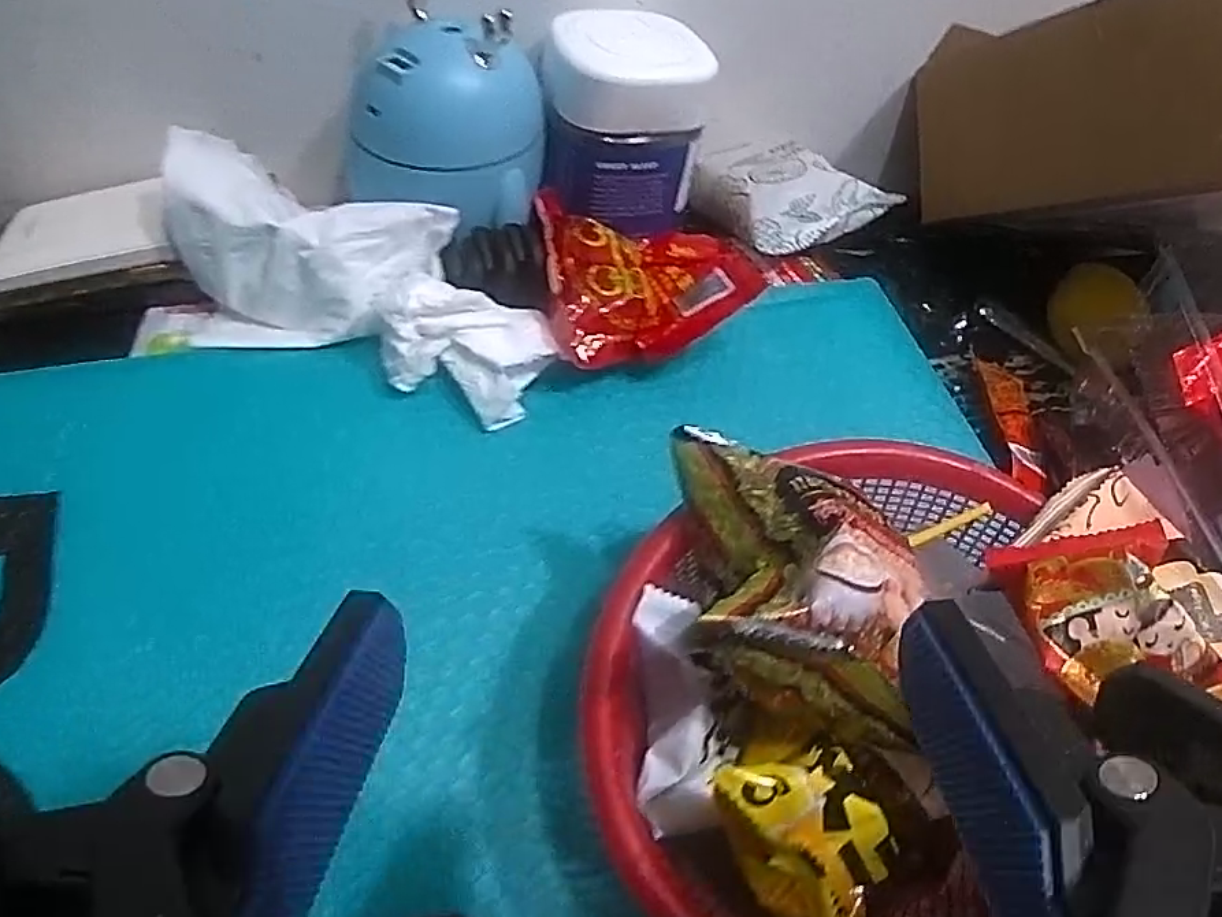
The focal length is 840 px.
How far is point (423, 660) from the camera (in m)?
0.244
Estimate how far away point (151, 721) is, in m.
0.210
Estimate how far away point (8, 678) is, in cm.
20.3
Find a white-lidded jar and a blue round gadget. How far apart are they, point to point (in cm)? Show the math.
White-lidded jar: at (628, 81), depth ≈ 32.2 cm
Blue round gadget: at (445, 106), depth ≈ 30.1 cm
Offset across the image ≈ 7.1 cm
Depth offset = 32.2 − 30.1 = 2.1 cm
Total distance = √(offset across the image² + depth offset²) = √(7.1² + 2.1²) = 7.4 cm
